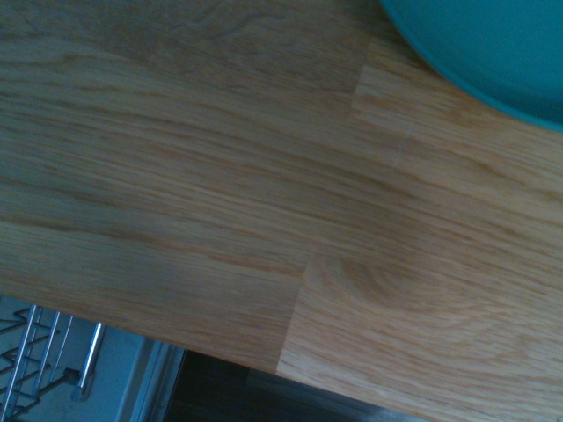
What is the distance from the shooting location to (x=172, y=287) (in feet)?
0.78

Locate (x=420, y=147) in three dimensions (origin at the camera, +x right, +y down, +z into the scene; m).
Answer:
(0.062, -0.026, 0.240)

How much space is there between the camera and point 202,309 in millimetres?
238

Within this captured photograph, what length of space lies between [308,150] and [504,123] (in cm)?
8.9

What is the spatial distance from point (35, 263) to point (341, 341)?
0.14m

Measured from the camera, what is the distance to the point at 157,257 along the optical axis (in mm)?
238

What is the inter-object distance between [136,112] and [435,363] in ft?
0.57

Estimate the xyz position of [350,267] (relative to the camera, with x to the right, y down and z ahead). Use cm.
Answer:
(3.1, 2.8, 24.0)

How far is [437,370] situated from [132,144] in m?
0.17

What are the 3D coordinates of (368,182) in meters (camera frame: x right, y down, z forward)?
(0.039, -0.011, 0.239)

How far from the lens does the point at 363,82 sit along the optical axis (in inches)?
9.41

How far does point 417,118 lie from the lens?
0.787ft

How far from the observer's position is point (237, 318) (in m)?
0.24

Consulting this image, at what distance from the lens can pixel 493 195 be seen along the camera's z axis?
0.24 m

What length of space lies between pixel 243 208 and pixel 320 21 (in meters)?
0.09

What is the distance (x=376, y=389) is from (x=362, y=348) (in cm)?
2.0

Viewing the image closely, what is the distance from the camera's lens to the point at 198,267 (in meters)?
0.24

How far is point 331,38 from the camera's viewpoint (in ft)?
0.78
